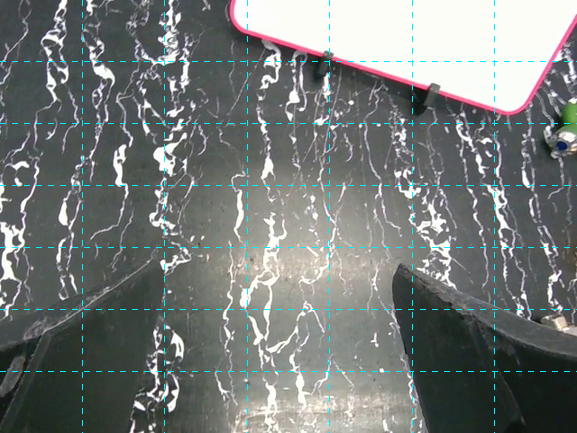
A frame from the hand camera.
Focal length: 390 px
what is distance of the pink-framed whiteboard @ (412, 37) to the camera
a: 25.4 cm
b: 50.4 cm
b
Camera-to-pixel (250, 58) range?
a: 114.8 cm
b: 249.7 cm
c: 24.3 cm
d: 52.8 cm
d
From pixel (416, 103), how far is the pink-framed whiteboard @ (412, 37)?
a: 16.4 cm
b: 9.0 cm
b
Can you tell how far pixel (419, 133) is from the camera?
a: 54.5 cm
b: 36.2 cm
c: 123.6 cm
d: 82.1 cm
a
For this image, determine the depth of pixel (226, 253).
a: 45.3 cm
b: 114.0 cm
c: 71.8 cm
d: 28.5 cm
a
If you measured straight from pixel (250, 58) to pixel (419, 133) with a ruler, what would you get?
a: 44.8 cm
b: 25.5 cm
b
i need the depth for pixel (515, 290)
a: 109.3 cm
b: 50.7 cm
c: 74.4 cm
b
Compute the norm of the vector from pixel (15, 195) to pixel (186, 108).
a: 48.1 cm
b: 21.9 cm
b
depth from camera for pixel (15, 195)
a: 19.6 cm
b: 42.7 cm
b
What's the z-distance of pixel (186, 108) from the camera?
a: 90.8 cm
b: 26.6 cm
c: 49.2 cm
c
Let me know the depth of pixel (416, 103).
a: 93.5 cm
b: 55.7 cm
b
